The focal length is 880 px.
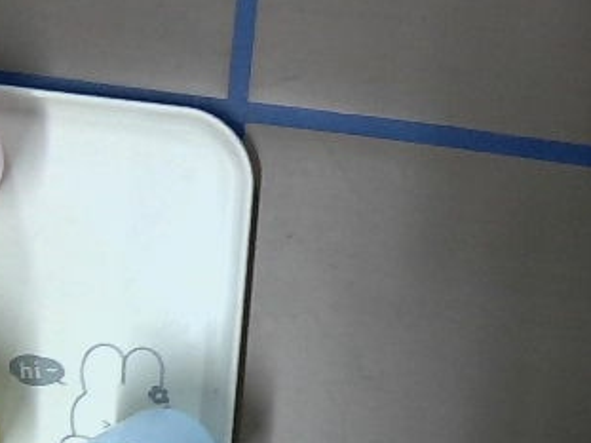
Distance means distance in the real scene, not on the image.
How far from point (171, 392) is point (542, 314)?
0.623ft

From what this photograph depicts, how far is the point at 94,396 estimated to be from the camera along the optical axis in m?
0.452

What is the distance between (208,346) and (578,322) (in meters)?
0.184

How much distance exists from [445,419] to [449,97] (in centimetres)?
15.9

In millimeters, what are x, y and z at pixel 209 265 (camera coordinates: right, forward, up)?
(-42, 437, -22)

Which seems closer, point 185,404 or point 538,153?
point 538,153

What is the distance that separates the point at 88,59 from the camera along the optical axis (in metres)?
0.435

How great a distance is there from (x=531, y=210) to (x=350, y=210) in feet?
0.285

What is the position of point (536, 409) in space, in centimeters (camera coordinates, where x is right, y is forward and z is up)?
(12.0, 42.9, -9.4)

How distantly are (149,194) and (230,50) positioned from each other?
8.0 centimetres

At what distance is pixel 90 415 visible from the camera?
0.454 meters

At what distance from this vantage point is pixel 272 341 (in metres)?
0.441

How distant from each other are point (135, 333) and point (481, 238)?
17.9 centimetres

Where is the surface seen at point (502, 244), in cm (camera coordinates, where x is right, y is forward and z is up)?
(10.0, 42.2, -1.1)

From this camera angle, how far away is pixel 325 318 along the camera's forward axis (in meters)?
0.436

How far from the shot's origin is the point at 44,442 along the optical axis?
1.503 ft

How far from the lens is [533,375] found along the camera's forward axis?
42.8 centimetres

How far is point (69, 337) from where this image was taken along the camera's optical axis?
0.450 m

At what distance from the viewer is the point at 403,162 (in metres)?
0.424

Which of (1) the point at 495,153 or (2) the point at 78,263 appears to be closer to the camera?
(1) the point at 495,153

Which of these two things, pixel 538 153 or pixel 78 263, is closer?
pixel 538 153
